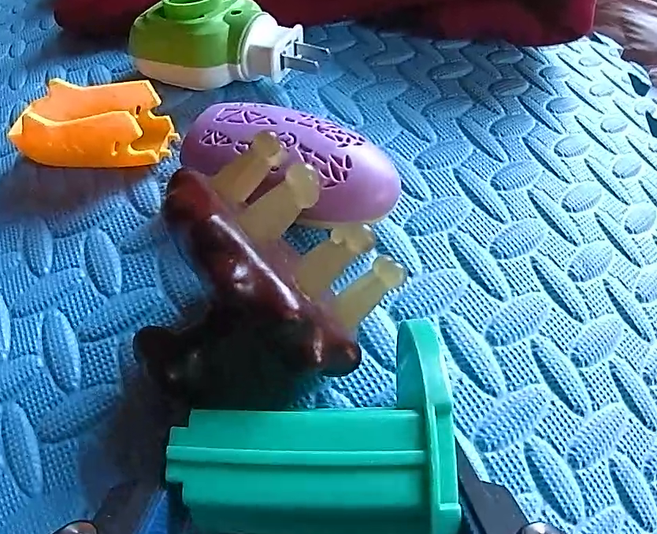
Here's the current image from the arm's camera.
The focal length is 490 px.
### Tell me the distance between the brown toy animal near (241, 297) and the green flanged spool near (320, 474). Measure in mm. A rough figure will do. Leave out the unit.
38

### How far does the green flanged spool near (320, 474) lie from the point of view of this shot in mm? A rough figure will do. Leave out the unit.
89

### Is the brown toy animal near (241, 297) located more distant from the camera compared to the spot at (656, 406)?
no

